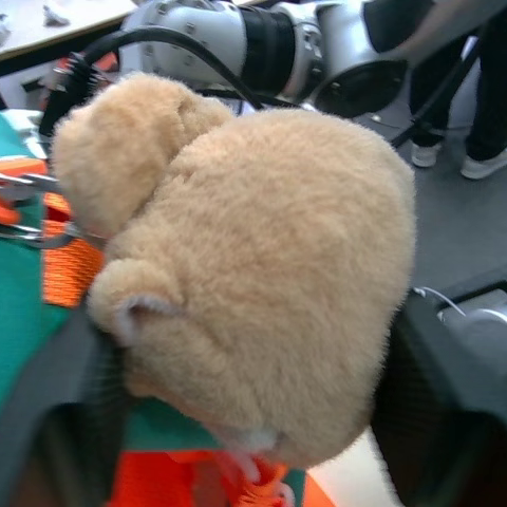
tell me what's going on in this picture a fuzzy tan plush toy is up close between the dark gripper fingers, above a green surface with some bright orange things on it. behind it there's a grey and black robot arm with cables. someone's legs in dark trousers and light shoes are visible on the grey floor.
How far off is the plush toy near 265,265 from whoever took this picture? 6.8 centimetres
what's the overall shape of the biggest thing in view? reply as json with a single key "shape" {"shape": "rounded"}
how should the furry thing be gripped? squeeze it gently around its wide middle, since it's soft and will squash a bit.
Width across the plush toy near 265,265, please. 5.8 centimetres
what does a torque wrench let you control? how tightly a bolt is turned
